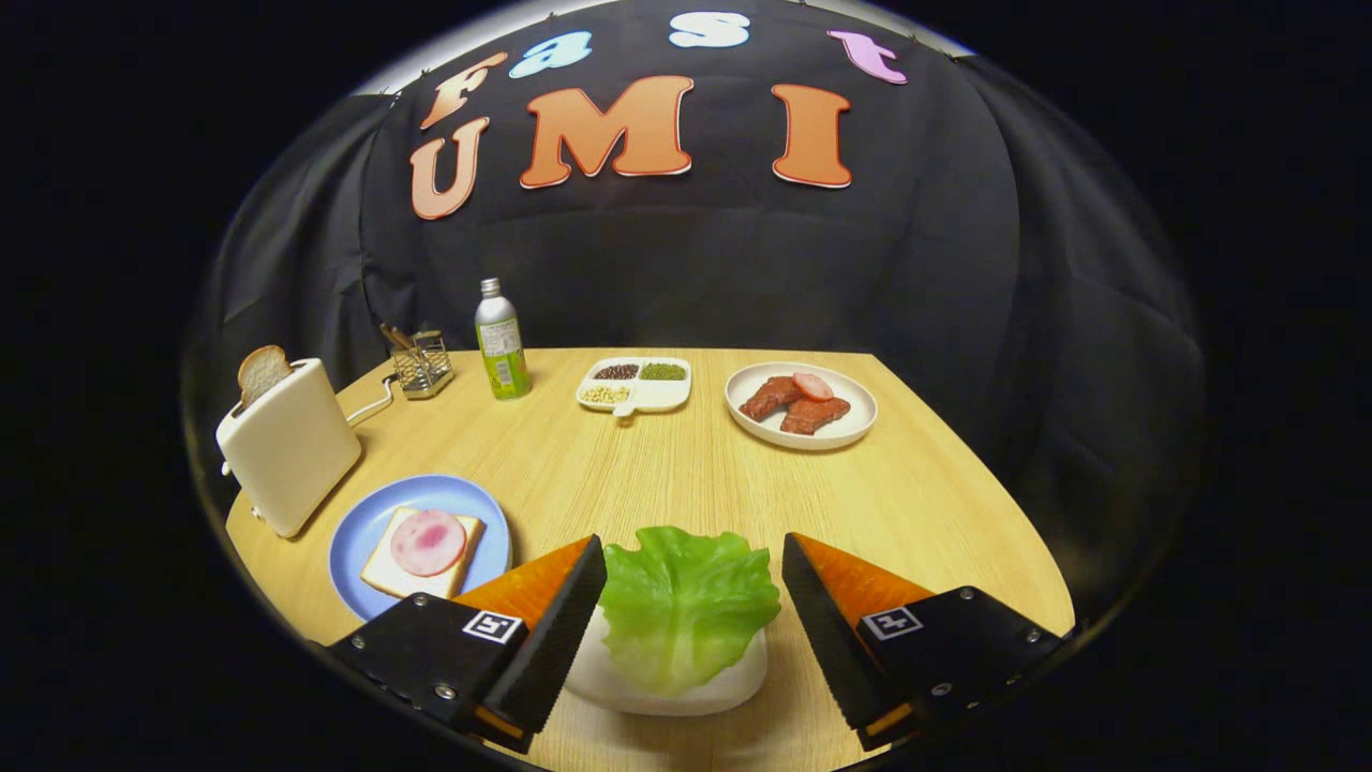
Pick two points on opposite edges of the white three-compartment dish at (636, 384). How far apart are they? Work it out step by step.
True size ≈ 16.3 cm
Edge pixels: (578, 387), (691, 387)
Size in pixels = 691 - 578 = 113 px
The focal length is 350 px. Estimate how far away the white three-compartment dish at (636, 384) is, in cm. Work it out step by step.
Depth = focal length · true size / size in pixels = 350 · 16.3 / 113 = 50.5 cm
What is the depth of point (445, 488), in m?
0.262
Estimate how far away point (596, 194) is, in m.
0.563
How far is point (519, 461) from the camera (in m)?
0.347
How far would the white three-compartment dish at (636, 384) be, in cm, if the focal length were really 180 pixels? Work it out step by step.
Depth = focal length · true size / size in pixels = 180 · 16.3 / 113 = 26.0 cm
